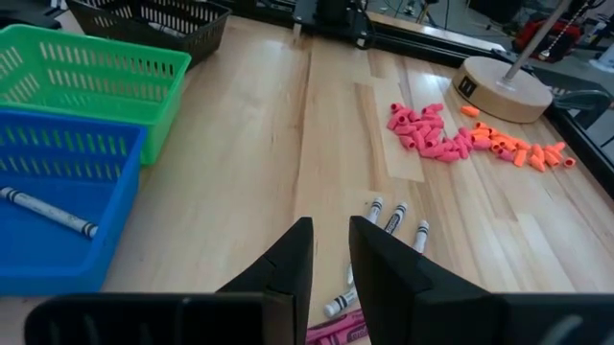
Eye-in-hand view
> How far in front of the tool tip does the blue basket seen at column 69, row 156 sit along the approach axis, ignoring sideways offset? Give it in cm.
11.8
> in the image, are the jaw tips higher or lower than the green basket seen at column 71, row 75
lower
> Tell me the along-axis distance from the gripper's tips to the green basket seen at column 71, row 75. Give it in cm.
21.6
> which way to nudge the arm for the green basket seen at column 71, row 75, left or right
left
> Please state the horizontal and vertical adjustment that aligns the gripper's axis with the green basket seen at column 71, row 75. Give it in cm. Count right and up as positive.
(-23.8, 4.2)
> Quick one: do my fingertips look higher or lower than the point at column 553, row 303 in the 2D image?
higher
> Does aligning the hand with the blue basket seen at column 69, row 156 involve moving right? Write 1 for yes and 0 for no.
0
